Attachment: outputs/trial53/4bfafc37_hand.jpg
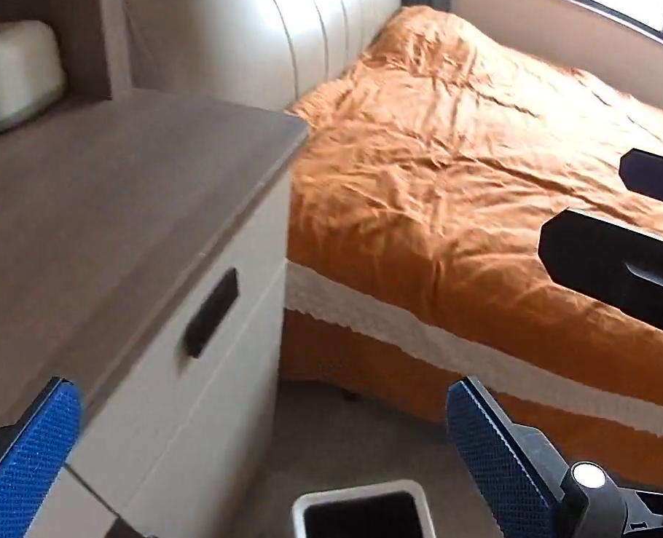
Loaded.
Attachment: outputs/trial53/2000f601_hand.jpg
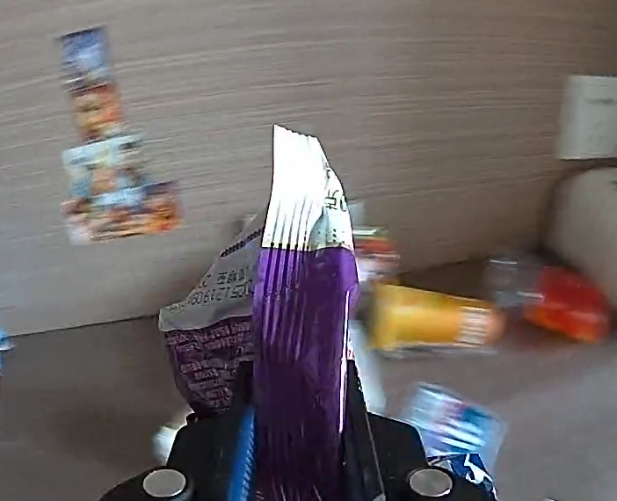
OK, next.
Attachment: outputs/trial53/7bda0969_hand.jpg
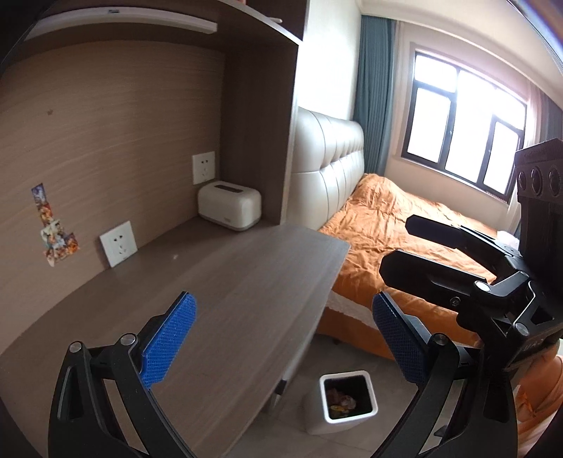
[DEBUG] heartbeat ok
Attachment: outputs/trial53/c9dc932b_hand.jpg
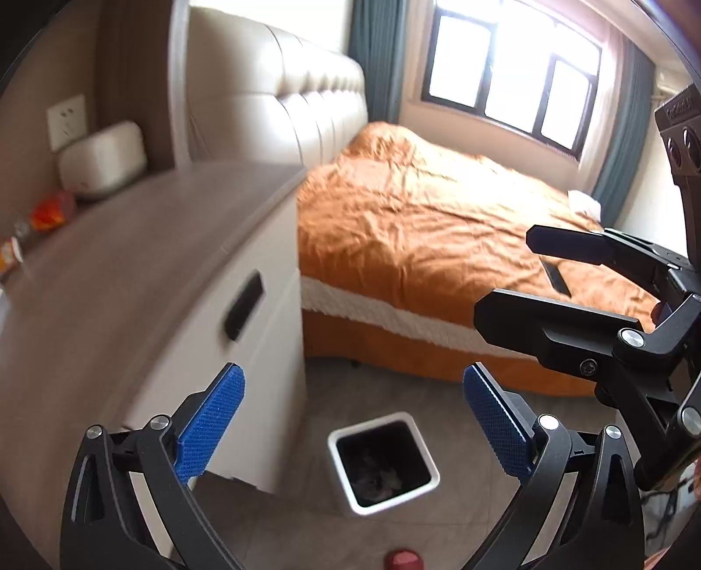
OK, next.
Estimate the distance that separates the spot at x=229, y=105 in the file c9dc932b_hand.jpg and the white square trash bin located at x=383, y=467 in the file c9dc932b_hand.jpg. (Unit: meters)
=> 1.000
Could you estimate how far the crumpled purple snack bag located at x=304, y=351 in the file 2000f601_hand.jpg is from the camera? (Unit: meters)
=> 0.104
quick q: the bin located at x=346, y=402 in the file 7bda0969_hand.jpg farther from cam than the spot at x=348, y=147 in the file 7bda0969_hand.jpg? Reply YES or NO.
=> NO
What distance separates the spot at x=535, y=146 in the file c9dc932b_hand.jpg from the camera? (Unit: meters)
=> 1.669
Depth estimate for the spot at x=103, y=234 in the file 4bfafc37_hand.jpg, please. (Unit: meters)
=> 0.248
